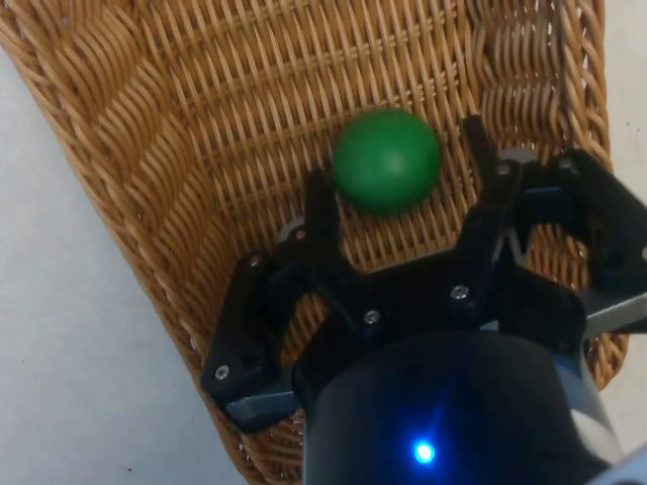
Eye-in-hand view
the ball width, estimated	4.4 centimeters
